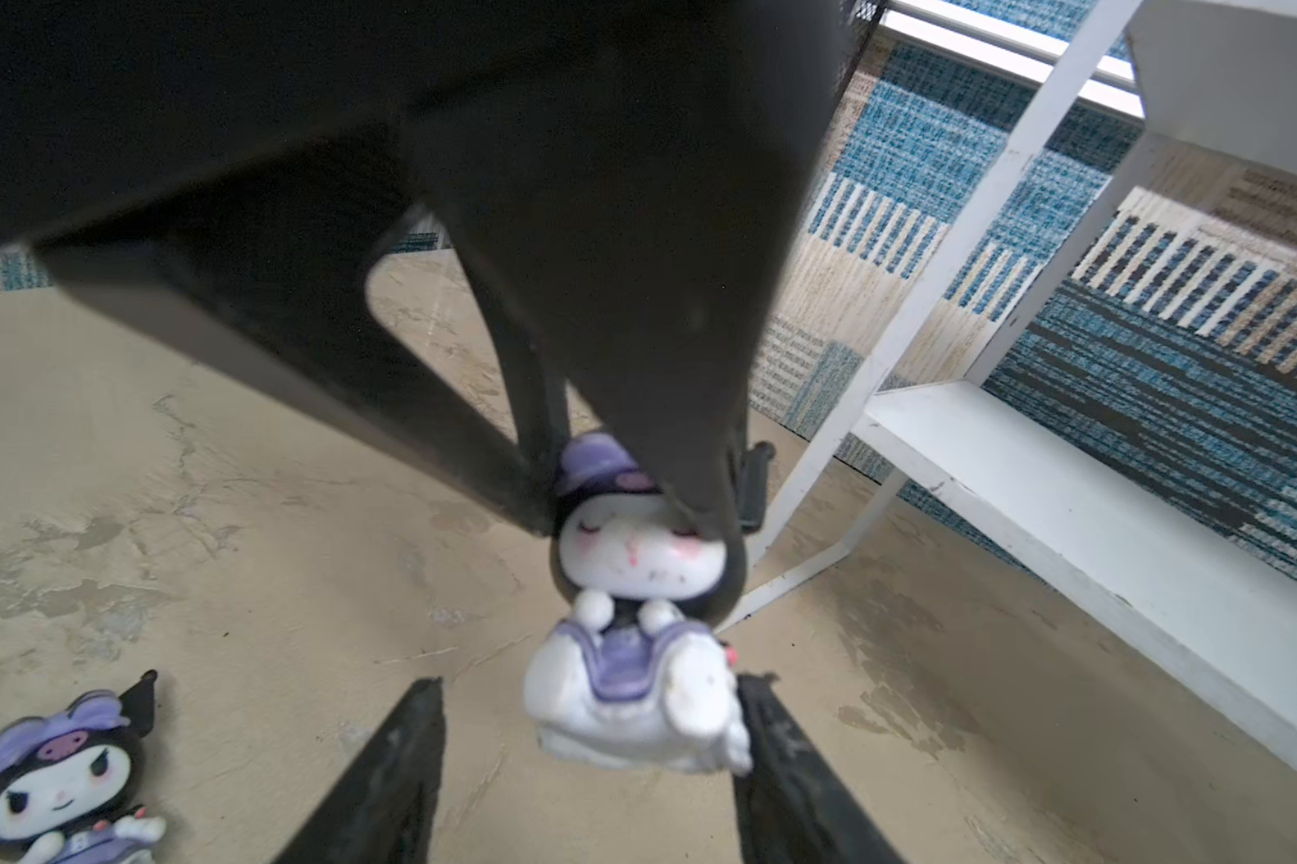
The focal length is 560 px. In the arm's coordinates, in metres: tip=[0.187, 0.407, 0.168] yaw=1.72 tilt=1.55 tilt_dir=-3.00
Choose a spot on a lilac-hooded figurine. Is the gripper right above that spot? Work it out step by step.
Lilac-hooded figurine: at (632, 691)
Spot straight below the gripper: (581, 716)
Gap right in the picture ≈ 0.001 m
Gap up in the picture ≈ -0.007 m (as if seen from straight overhead; perspective puts the point's pixel above the landing spot)
Picture right, in the arm's axes = (cos(yaw), sin(yaw)) = (cos(1.72), sin(1.72)) = (-0.149, 0.989)
Picture up, in the arm's axes = (-sin(yaw), cos(yaw)) = (-0.989, -0.149)
Move = gap right * picture right + gap up * picture up = 0.001 * (-0.149, 0.989) + (-0.007) * (-0.989, -0.149) = (0.007, 0.002) m
Goal = tip + move = (0.187, 0.407) + (0.007, 0.002) = (0.194, 0.409) m
Distance to move = sqrt(0.007^2 + 0.002^2) = 0.007 m
Lined up (within 0.02 m)? 0.007 < 0.02, so yes
